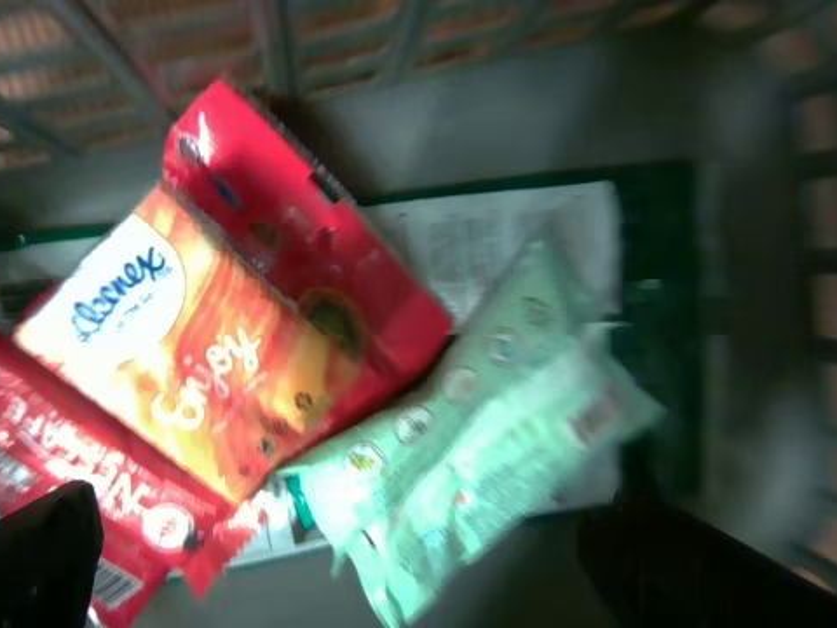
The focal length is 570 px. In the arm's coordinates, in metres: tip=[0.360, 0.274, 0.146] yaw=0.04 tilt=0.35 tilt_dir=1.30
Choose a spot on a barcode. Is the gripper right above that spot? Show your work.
Barcode: pixel (117, 585)
Spot straight below the gripper: (319, 409)
Gap right in the picture ≈ -0.066 m
Gap up in the picture ≈ -0.069 m
Picture right, in the arm's axes = (cos(yaw), sin(yaw)) = (cos(0.04), sin(0.04)) = (0.999, 0.040)
Picture up, in the arm's axes = (-sin(yaw), cos(yaw)) = (-0.040, 0.999)
Move = gap right × picture right + gap up × picture up = -0.066 × (0.999, 0.040) + (-0.069) × (-0.040, 0.999) = (-0.063, -0.072) m
Target = tip + move = (0.360, 0.274) + (-0.063, -0.072) = (0.297, 0.202) m
Length of the move = √((-0.063)² + (-0.072)²) = 0.096 m
Lined up (within 0.02 m)? 0.096 ≥ 0.02, so no
